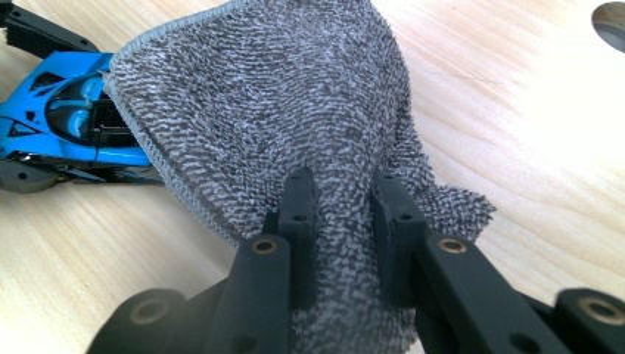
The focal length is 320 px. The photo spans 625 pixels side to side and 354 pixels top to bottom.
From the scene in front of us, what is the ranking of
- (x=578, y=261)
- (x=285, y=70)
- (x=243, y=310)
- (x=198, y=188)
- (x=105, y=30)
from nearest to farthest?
(x=243, y=310) < (x=198, y=188) < (x=285, y=70) < (x=578, y=261) < (x=105, y=30)

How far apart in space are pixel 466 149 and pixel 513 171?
0.03m

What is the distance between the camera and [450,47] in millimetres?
199

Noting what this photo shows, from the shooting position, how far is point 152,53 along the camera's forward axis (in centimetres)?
10.2

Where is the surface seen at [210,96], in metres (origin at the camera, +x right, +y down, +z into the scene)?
(-0.034, -0.027, 0.107)

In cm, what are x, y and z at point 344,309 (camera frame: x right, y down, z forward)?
(0.7, 3.0, 7.3)

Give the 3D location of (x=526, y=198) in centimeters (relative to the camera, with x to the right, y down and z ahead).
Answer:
(10.9, 1.1, 16.2)

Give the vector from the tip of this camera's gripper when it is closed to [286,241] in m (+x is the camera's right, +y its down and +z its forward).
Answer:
(-0.014, 0.007, -0.043)

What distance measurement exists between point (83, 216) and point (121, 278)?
38mm

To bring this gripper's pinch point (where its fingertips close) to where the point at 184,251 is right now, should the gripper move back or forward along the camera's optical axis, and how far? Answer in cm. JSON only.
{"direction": "forward", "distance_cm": 3.6}

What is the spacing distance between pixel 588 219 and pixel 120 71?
0.696 ft

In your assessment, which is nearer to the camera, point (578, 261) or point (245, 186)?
point (245, 186)

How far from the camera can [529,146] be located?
17.3cm

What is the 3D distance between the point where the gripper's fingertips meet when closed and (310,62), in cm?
5.0

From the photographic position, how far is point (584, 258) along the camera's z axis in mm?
150

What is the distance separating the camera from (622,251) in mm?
152

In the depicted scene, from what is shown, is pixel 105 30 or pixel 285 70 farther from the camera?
pixel 105 30

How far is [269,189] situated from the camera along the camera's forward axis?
9.5cm

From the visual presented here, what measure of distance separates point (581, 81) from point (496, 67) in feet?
0.17

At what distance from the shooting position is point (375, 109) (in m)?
0.11

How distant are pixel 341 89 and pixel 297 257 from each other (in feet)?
0.21

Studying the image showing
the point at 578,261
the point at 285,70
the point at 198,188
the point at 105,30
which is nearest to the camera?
the point at 198,188

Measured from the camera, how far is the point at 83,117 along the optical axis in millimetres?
149

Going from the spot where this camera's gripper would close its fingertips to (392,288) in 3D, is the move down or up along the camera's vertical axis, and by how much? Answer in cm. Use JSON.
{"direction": "down", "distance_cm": 1.9}

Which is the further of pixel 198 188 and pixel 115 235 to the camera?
pixel 115 235

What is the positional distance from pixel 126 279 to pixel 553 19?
0.29m

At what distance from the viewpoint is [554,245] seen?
0.500 ft
